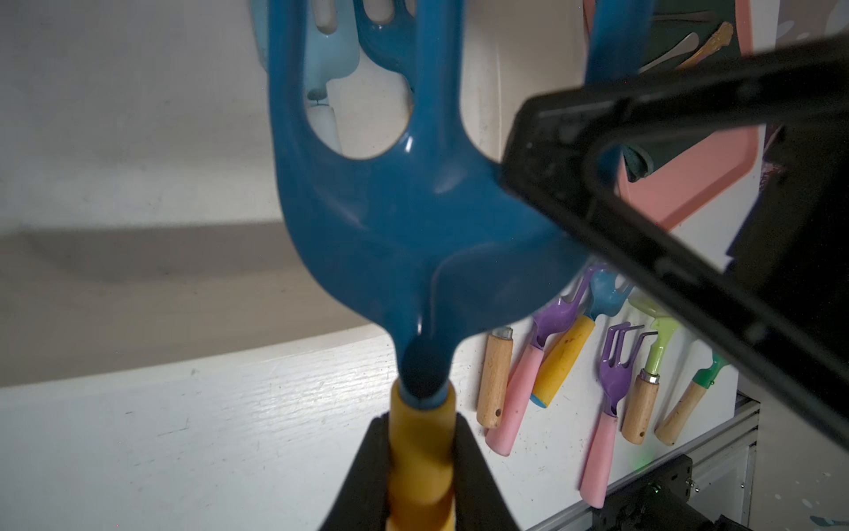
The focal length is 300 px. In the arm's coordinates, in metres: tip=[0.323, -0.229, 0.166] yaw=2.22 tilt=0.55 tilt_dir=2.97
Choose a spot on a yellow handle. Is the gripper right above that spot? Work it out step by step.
Yellow handle: at (558, 363)
Spot straight below the gripper: (419, 428)
Error right in the image ~ 0.213 m
Error up in the image ~ -0.072 m (measured parallel to the ground, though from here the point appears above the landing spot)
Image right, in the arm's axes = (cos(yaw), sin(yaw)) = (cos(2.22), sin(2.22)) = (-0.605, 0.797)
Image up, in the arm's axes = (-sin(yaw), cos(yaw)) = (-0.797, -0.605)
Move = error right * image right + error up * image up = 0.213 * (-0.605, 0.797) + (-0.072) * (-0.797, -0.605) = (-0.071, 0.213) m
New position = tip + move = (0.323, -0.229) + (-0.071, 0.213) = (0.252, -0.016) m
Length of the move = sqrt((-0.071)**2 + 0.213**2) = 0.225 m
Lined up (within 0.02 m)? 0.225 >= 0.02, so no
